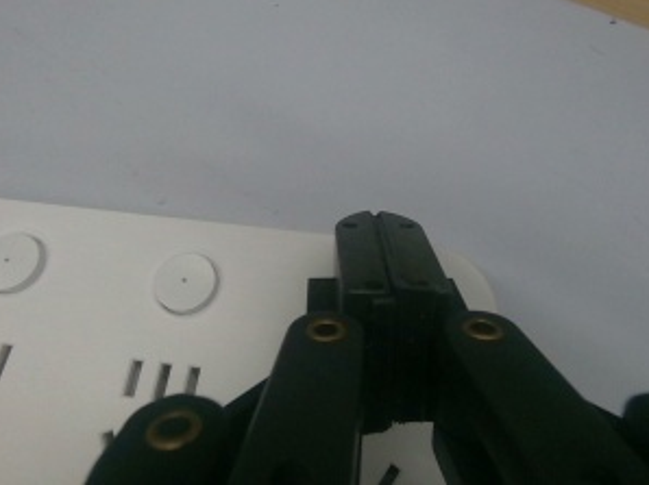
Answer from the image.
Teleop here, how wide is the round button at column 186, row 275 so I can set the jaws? 0.5 in
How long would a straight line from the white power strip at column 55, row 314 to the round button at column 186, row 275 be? 1.2 in
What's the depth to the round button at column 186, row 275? 4.3 in
